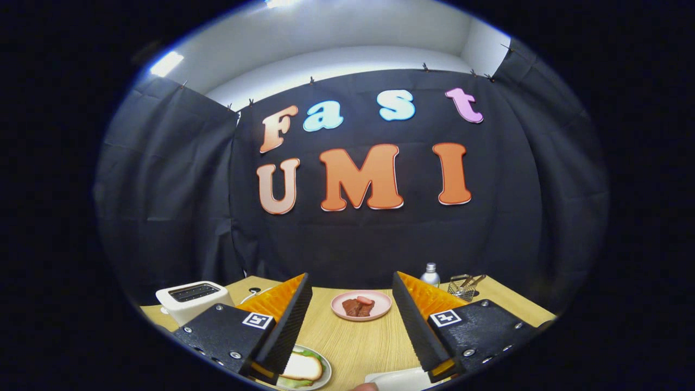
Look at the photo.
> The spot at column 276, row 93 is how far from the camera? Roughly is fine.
~106 cm
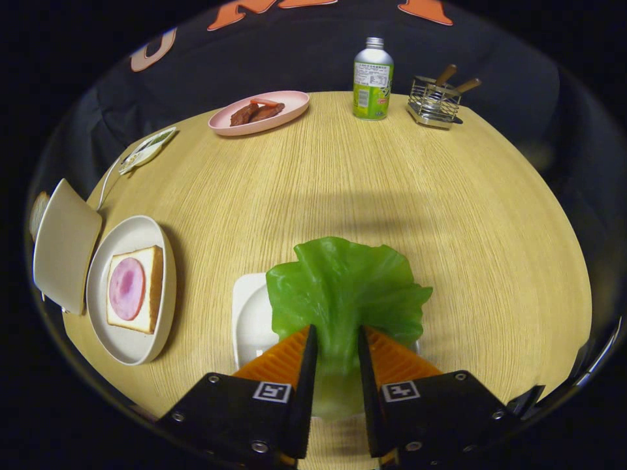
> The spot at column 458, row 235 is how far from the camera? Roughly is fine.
~18 cm
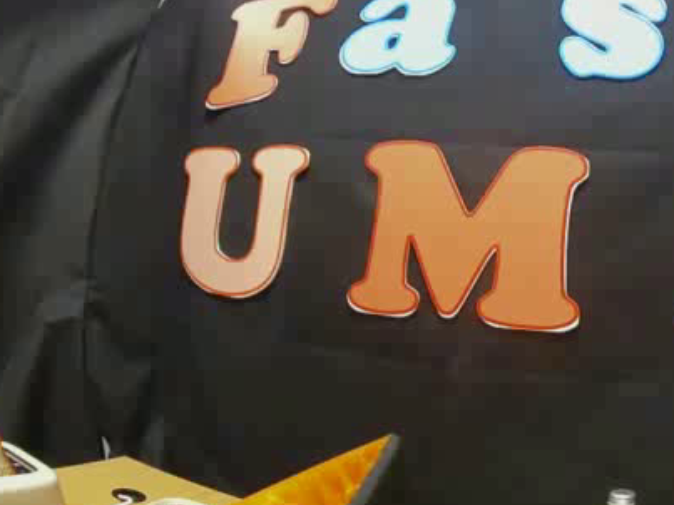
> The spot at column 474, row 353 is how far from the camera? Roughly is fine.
~80 cm
